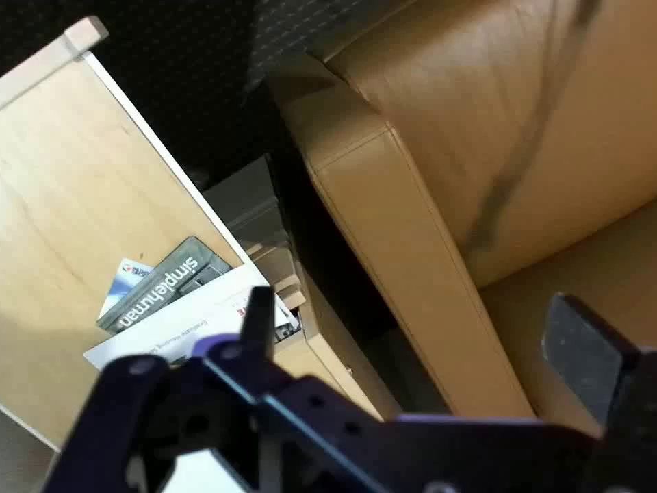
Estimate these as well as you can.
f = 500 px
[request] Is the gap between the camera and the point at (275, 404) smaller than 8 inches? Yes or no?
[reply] Yes.
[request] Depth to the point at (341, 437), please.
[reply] 3.3 inches.
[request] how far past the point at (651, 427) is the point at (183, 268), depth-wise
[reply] 18.0 inches.
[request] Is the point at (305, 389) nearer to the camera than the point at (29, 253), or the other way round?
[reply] The point at (305, 389).
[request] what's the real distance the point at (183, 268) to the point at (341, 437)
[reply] 19.3 inches.
